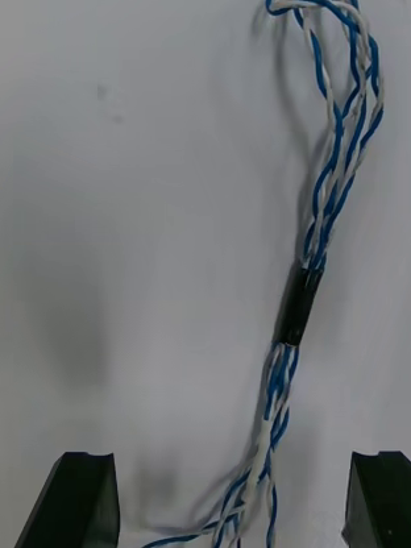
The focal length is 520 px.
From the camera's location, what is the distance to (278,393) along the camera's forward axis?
0.13m

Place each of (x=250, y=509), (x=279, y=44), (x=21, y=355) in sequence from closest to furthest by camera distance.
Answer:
(x=279, y=44)
(x=21, y=355)
(x=250, y=509)

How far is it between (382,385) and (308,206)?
0.168 feet

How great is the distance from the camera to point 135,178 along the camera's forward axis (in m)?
0.11

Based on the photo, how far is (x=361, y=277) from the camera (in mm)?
120

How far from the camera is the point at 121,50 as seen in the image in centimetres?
9.8

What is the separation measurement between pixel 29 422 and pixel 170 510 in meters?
0.04

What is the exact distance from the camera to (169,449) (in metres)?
0.13

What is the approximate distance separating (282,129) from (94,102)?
0.127 feet

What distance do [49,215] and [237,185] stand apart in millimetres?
40

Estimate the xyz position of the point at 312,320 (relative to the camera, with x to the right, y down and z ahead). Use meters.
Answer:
(0.025, 0.011, 0.123)

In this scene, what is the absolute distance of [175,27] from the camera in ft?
0.32

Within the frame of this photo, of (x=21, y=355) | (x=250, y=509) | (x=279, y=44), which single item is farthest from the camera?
(x=250, y=509)

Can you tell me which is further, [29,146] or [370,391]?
[370,391]

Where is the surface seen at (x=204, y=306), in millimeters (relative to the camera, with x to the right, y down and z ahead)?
(0, 7, 120)

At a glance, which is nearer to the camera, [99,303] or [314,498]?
[99,303]

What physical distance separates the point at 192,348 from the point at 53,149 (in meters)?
0.05

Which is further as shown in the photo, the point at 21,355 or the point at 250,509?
the point at 250,509

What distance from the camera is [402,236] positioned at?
0.385ft

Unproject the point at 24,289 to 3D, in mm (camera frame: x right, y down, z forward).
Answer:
(-39, 3, 115)

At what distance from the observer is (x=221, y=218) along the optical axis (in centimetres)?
11.2

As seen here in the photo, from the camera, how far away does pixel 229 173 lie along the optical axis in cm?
10.9

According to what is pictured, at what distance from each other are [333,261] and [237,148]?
0.113 feet
